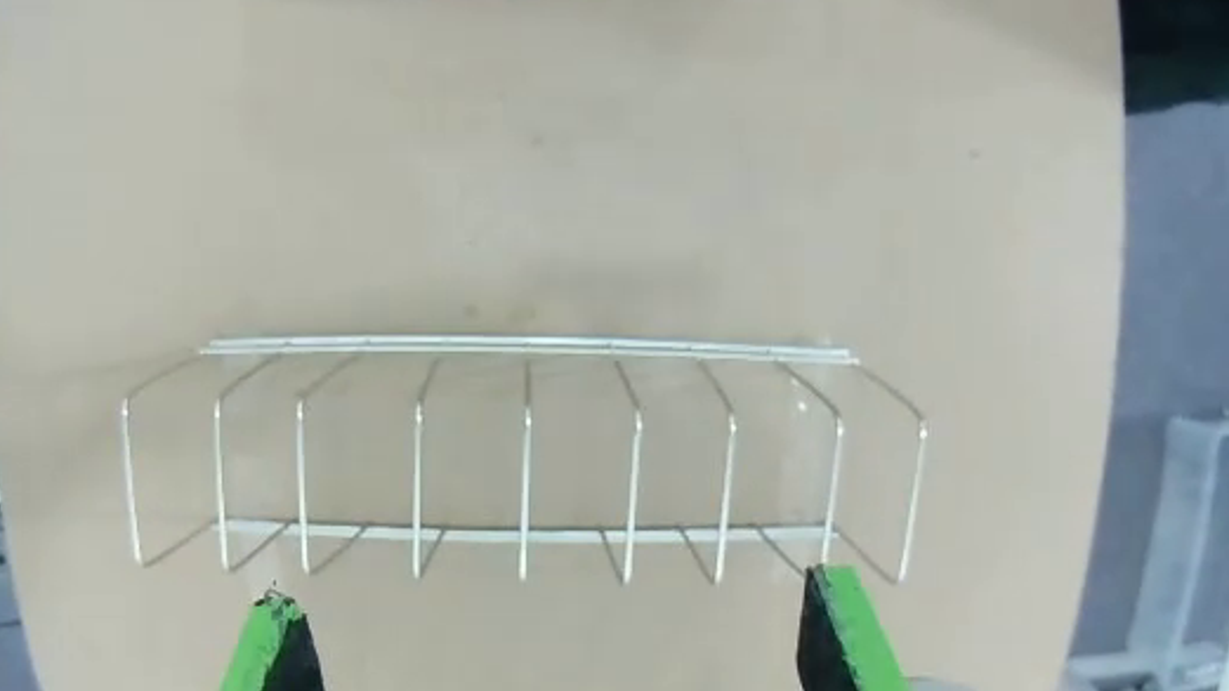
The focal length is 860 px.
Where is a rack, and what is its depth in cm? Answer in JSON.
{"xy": [539, 397], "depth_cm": 38.9}
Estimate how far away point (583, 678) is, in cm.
41.2
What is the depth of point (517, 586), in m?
0.404
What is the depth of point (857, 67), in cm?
36.9
